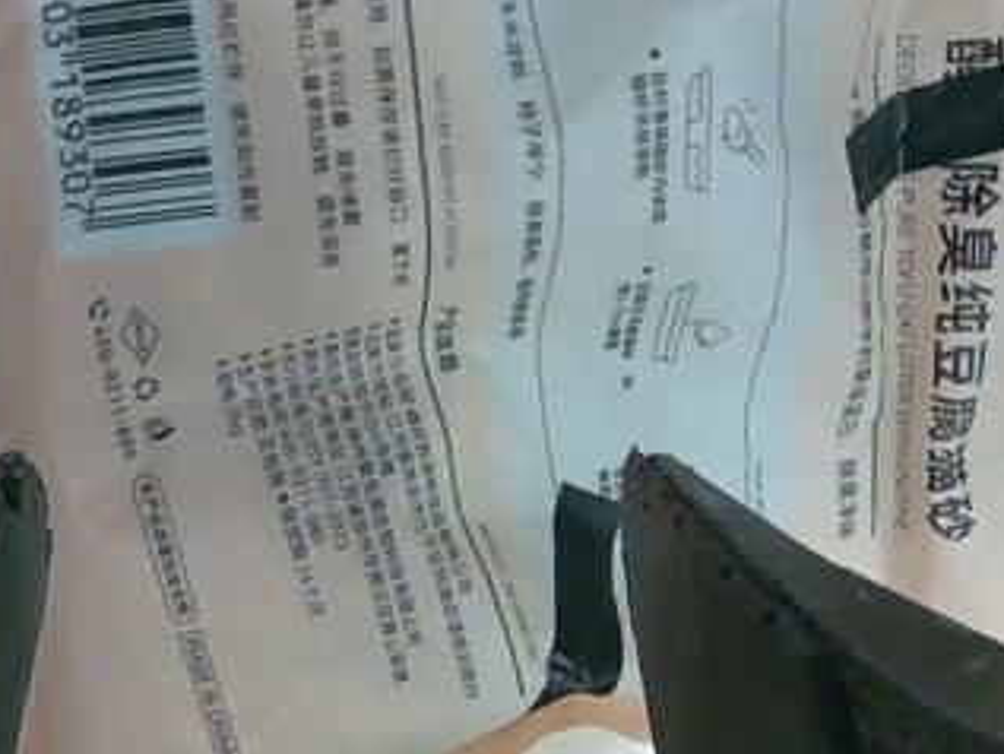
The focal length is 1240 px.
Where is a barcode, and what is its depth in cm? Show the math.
Pixel: (134, 121)
Endpoints: (44, 58), (201, 36)
Size in pixels = sqrt((201 - 44)^2 + (58 - 36)^2) = 159 px
Real size: about 2.8 cm
Distance from the camera = focal length * real size / size in pixels = 1240 * 2.8 / 159 = 21.8 cm
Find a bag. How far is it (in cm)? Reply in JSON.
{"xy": [429, 134], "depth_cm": 22.0}
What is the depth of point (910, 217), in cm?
26.6
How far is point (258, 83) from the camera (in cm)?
21.7
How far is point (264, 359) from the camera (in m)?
0.233
